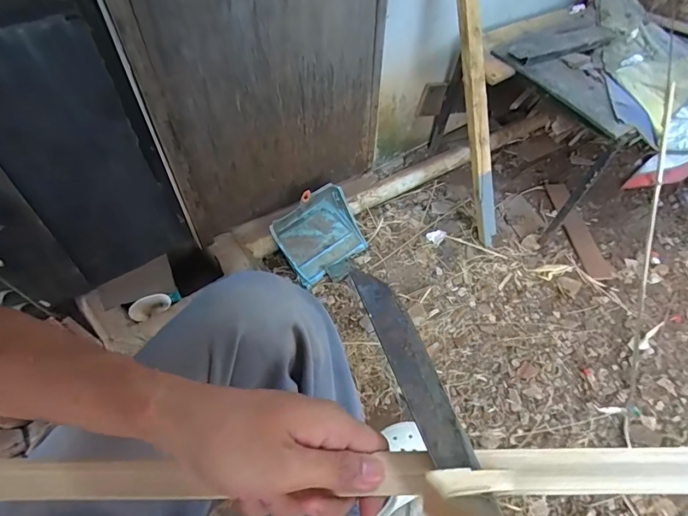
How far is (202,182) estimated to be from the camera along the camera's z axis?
1.195 m

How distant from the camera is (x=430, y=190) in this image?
171.4 centimetres

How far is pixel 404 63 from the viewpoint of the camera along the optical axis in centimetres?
143.3

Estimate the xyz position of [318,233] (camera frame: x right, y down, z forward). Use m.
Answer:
(-0.092, -0.089, 1.480)

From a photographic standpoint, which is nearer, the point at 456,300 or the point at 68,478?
the point at 68,478

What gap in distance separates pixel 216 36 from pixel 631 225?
164.1 cm

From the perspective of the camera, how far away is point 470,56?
1.248 metres

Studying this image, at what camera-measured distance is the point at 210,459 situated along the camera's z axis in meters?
0.205

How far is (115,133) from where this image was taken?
3.337 ft

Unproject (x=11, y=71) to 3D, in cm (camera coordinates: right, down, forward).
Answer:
(-66.5, -37.2, 82.6)

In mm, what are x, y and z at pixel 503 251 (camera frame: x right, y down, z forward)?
(592, -23, 1539)

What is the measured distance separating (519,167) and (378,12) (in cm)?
97.3

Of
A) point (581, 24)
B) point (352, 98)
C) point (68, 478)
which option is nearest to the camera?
point (68, 478)

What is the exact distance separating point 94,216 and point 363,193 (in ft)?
2.956

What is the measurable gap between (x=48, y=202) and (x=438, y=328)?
115.6 cm

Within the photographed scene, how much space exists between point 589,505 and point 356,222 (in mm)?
1075

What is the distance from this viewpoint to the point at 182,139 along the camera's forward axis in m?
1.078

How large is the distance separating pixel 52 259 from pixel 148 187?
1.045 feet

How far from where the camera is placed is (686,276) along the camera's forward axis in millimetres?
1499

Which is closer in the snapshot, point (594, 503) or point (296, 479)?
point (296, 479)

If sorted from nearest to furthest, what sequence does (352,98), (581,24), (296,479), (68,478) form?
(296,479)
(68,478)
(352,98)
(581,24)

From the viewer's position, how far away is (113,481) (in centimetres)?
24.3

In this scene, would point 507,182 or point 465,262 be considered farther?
point 507,182
